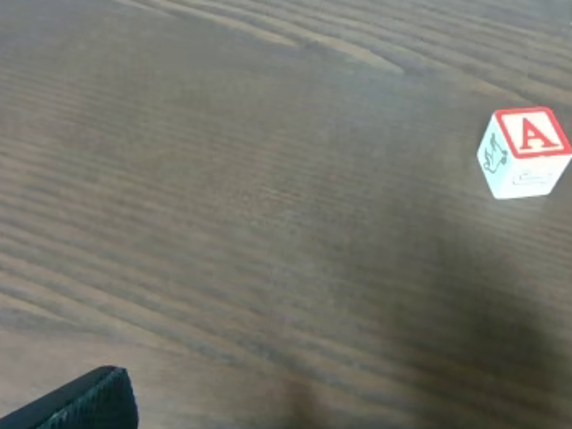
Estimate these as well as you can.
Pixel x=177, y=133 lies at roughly 0.265 meters from the camera.
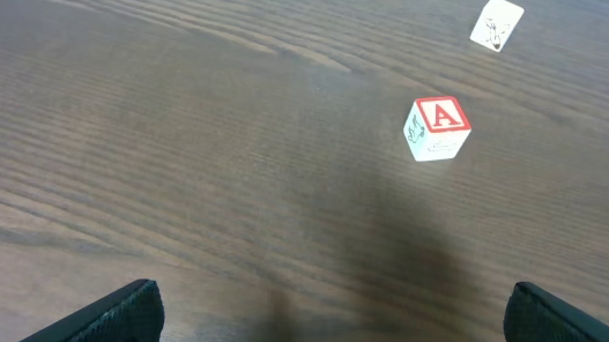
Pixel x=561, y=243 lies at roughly 0.220 meters from the camera.
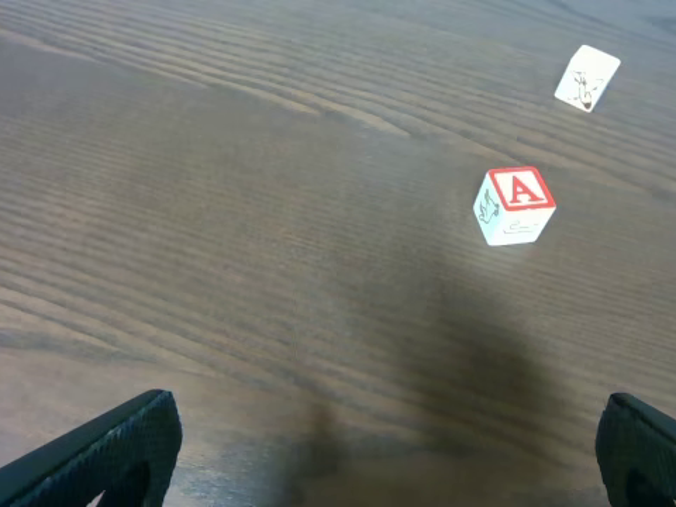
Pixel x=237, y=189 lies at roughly 0.261 meters from the camera.
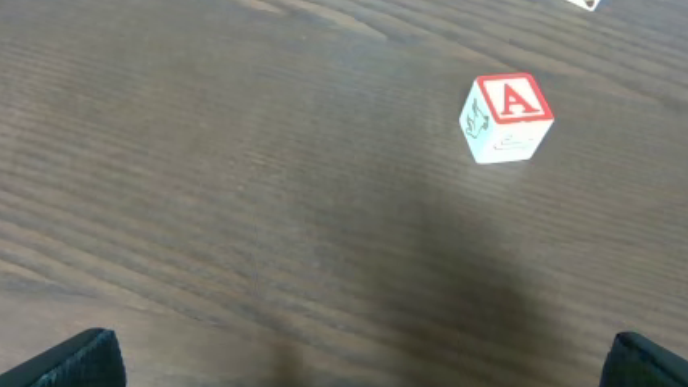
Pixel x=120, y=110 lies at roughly 0.248 meters from the camera.
